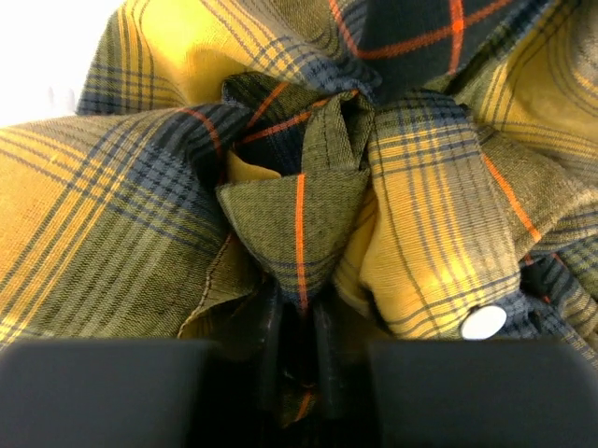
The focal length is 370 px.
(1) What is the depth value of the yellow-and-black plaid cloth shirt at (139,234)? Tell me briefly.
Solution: It's about 9cm away.
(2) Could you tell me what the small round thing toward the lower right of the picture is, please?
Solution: A white button or snap
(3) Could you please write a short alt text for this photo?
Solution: Close-up of crumpled plaid fabric in yellow, olive and navy with orange stripes, with a dark gripper at the bottom edge.
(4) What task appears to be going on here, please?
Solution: The gripper seems to be handling a crumpled plaid garment, perhaps to pick it up or fold it.
